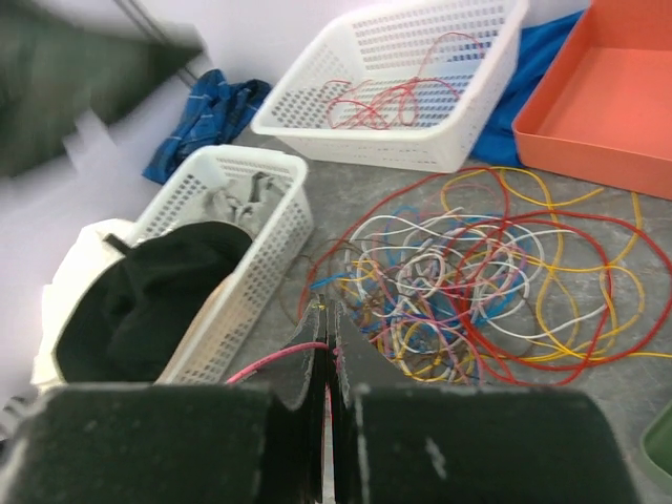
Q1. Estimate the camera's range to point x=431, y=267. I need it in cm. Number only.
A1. 46.7

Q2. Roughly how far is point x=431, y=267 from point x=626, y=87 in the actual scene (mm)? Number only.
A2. 305

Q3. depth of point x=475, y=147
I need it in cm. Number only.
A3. 51.4

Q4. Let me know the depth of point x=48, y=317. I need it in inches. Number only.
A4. 28.3

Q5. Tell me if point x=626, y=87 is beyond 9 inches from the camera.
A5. yes

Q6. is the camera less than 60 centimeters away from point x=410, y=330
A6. yes

